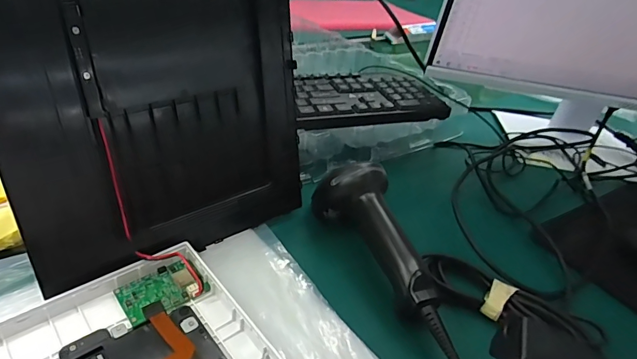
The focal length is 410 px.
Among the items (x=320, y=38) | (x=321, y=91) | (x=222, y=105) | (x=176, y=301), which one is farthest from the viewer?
(x=320, y=38)

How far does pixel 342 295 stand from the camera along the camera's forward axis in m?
0.37

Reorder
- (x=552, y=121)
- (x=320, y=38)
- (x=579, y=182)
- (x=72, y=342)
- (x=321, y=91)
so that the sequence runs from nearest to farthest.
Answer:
(x=72, y=342) → (x=321, y=91) → (x=579, y=182) → (x=552, y=121) → (x=320, y=38)

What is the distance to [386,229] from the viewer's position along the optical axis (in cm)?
37.0

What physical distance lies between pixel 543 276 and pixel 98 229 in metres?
0.41

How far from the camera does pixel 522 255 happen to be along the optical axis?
1.507 ft

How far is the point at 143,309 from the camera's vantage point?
296 millimetres

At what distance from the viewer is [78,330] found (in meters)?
0.28

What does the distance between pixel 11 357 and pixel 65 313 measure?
41mm

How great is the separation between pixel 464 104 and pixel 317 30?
1.264 ft

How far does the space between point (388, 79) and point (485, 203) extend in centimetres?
20.7

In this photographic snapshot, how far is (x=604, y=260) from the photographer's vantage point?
18.92 inches

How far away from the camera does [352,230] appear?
40.9cm

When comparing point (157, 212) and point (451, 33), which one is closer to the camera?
point (157, 212)

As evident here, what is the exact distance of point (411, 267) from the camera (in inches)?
13.47

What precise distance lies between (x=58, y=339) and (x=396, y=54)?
974 mm

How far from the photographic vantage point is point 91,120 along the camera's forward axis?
27.0 centimetres

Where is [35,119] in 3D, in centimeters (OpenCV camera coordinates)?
(-17.9, -3.8, 24.4)

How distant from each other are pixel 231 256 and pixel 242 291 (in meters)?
0.04

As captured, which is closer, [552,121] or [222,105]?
[222,105]

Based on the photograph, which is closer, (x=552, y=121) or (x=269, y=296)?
(x=269, y=296)

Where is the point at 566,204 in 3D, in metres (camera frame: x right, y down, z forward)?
(0.321, 0.033, 0.558)

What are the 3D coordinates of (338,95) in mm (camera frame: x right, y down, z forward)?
(24, -105, 512)
